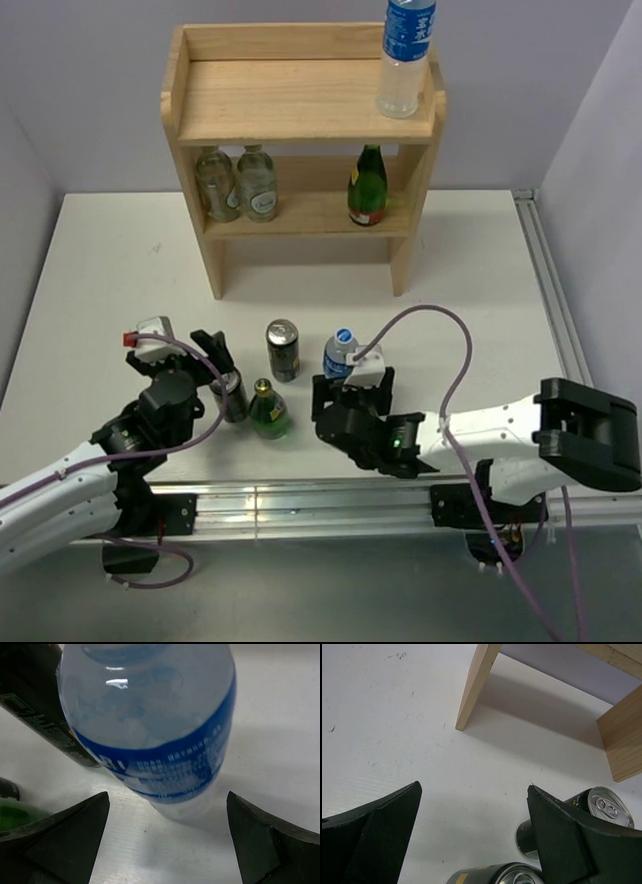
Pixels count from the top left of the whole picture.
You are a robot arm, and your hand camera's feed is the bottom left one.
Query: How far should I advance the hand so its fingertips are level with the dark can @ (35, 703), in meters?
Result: Roughly 0.038 m
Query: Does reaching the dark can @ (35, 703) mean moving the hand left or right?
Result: Left
